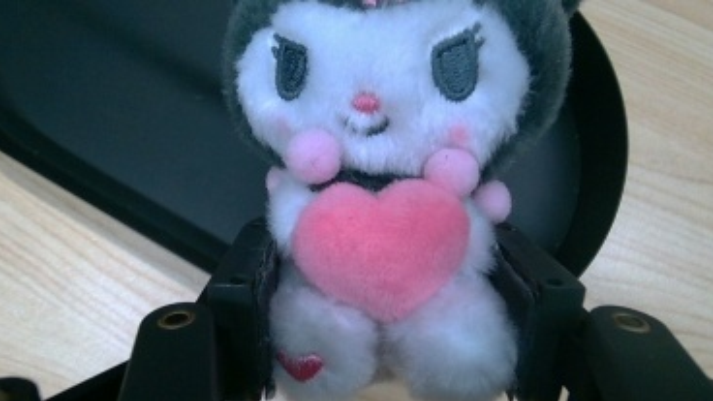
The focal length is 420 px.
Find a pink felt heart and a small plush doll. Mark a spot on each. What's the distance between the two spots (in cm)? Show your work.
Pink felt heart: pixel (380, 243), depth ≈ 6.3 cm
Small plush doll: pixel (392, 93), depth ≈ 6.9 cm
Difference in the image plane ≈ 2.4 cm
Depth difference = 6.9 - 6.3 = 0.6 cm
Straight-line distance = √(difference in the image plane² + depth difference²) = √(2.4² + 0.6²) = 2.5 cm
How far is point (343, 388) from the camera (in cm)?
6.9
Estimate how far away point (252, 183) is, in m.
0.176
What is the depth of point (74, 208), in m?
0.181
